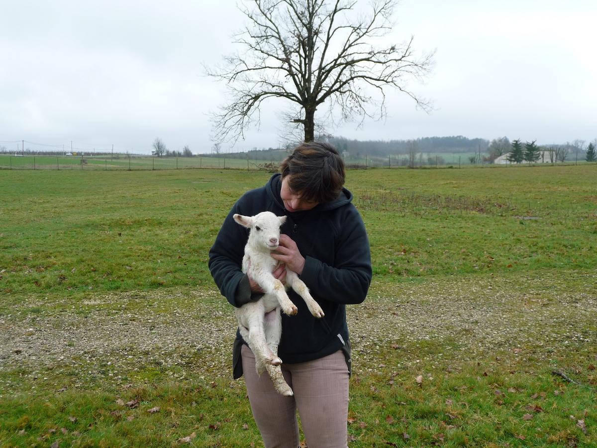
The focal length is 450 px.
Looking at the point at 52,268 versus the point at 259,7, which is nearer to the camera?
the point at 52,268

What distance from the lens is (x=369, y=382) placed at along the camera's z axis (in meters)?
6.57

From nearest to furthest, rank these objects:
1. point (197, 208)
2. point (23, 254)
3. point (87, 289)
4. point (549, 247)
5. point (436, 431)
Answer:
point (436, 431) → point (87, 289) → point (23, 254) → point (549, 247) → point (197, 208)

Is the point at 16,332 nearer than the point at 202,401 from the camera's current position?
No

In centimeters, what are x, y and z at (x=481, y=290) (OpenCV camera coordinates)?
(453, 166, 1123)

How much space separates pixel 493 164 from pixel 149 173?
52.1m

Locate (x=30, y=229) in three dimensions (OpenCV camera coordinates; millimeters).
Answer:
(-9569, 187, 16188)

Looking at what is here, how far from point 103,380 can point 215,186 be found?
2603cm

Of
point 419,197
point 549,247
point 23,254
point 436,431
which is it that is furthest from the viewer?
point 419,197

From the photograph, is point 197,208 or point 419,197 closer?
point 197,208

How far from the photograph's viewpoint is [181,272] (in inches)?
484

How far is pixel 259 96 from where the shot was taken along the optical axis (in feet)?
117

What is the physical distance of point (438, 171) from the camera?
151 ft

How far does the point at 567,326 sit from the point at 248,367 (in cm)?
800

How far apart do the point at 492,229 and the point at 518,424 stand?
539 inches

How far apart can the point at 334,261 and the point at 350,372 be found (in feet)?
2.49

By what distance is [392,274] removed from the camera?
42.0 ft

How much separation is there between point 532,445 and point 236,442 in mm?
3228

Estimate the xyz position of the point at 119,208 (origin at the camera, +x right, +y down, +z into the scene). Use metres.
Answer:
(-8.41, -0.74, 21.31)

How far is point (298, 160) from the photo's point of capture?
288 centimetres

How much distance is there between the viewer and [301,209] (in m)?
3.04

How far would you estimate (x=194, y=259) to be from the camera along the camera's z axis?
1324cm

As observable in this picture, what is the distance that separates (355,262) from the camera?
300 cm
